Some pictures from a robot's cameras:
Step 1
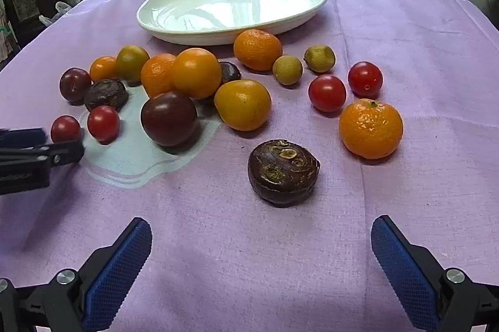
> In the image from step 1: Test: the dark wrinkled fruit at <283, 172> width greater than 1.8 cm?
Yep.
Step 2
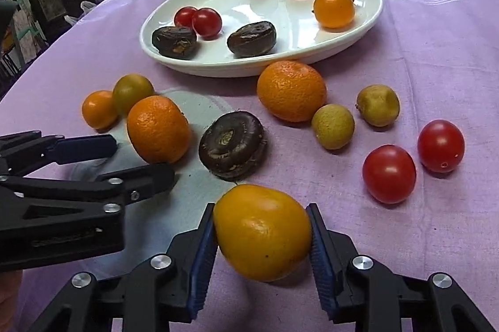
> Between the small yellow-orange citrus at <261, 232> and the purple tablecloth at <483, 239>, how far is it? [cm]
11.7 cm.
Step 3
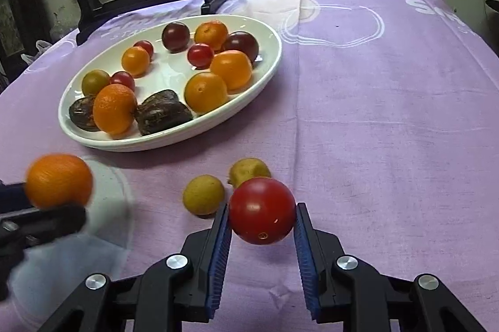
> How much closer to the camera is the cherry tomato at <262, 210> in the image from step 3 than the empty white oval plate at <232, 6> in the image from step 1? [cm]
24.6 cm.
